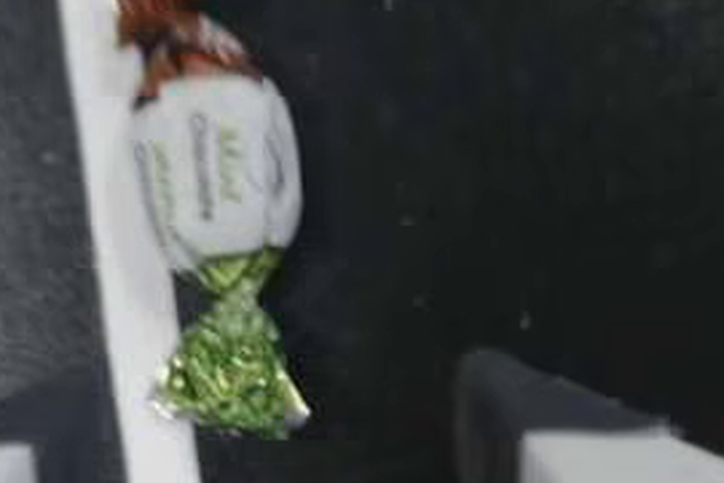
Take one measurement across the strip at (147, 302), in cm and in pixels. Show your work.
True size: about 1.0 cm
Opposite edges: (99, 309), (176, 298)
Apparent size = sqrt((176 - 99)^2 + (309 - 298)^2) = 78 px
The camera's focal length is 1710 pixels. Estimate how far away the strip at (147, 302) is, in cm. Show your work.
Depth = focal length * true size / apparent size = 1710 * 1.0 / 78 = 21.9 cm
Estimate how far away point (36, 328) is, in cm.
22.5
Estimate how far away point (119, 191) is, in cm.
22.4
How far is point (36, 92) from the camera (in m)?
0.226
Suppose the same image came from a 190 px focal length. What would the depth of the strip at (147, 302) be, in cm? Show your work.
Depth = focal length * true size / apparent size = 190 * 1.0 / 78 = 2.4 cm
